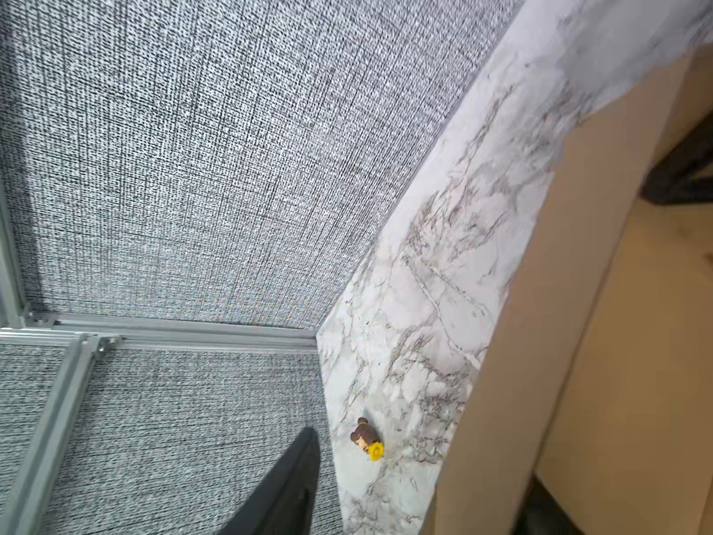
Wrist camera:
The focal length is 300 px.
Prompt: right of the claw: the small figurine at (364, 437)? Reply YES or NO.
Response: NO

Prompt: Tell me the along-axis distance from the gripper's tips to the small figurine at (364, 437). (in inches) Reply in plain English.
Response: Looking down the gripper's axis, the fingertips are behind the small figurine at (364, 437) by 9 inches.

